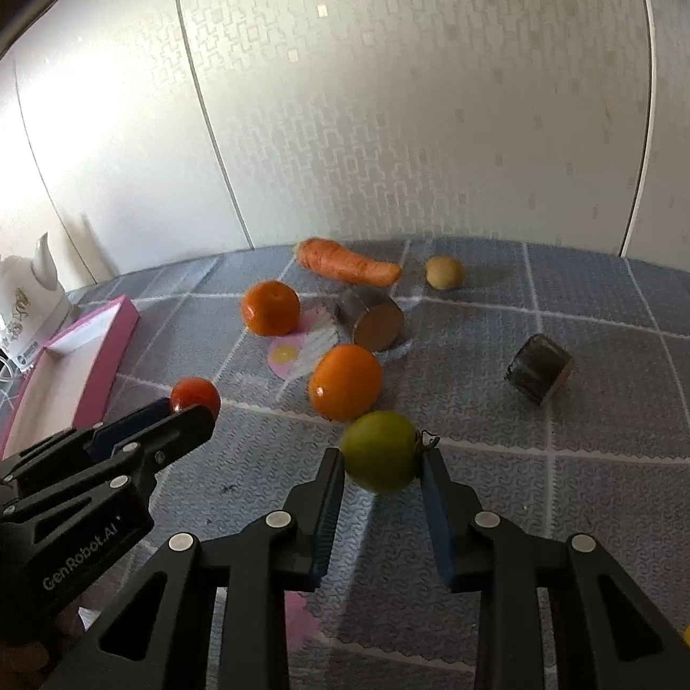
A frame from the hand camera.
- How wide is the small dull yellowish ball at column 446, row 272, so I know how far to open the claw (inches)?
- 1.1 inches
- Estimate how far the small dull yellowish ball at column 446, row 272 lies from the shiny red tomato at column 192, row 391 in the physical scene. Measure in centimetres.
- roughly 17.8 centimetres
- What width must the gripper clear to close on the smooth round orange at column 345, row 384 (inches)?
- Roughly 1.4 inches.
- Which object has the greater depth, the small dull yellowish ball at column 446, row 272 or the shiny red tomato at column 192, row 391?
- I think the small dull yellowish ball.
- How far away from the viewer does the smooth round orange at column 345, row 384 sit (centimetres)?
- Roughly 15.8 centimetres from the viewpoint.
